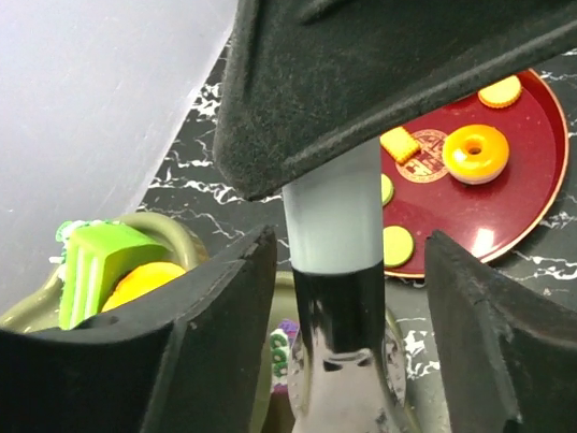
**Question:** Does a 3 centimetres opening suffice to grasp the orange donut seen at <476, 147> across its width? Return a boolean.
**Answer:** false

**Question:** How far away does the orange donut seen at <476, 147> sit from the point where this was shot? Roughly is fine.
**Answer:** about 50 centimetres

